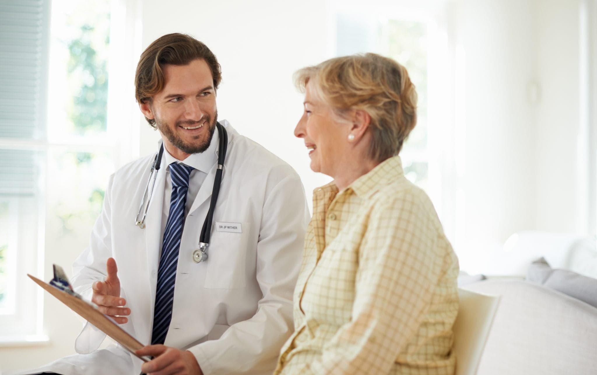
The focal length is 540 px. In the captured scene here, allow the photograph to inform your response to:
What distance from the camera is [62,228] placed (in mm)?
3080

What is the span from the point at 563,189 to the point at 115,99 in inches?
116

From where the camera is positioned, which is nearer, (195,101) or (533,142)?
(195,101)

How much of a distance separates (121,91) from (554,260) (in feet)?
8.58

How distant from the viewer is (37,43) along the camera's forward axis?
3.10 metres

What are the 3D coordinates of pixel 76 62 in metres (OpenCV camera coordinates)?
(-1.32, -0.75, 3.20)

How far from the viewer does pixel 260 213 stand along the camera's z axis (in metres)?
1.84

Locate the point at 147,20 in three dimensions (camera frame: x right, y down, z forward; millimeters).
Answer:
(-870, -958, 3084)

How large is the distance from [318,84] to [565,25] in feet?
9.40

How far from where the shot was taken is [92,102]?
127 inches

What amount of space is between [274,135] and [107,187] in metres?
1.37

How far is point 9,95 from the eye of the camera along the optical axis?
3.05 m

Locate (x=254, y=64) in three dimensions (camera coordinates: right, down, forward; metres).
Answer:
(-0.27, -0.75, 3.29)

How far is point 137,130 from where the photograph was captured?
3.17 meters

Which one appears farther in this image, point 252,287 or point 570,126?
point 570,126

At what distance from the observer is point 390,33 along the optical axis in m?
3.88

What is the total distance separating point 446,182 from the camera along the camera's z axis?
394cm

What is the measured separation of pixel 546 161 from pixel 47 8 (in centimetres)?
336

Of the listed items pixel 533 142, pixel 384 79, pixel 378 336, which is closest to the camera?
pixel 378 336

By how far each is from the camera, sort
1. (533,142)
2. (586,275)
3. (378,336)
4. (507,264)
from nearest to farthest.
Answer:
(378,336)
(586,275)
(507,264)
(533,142)

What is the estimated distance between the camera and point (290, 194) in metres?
1.85

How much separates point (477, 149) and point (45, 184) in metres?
2.83
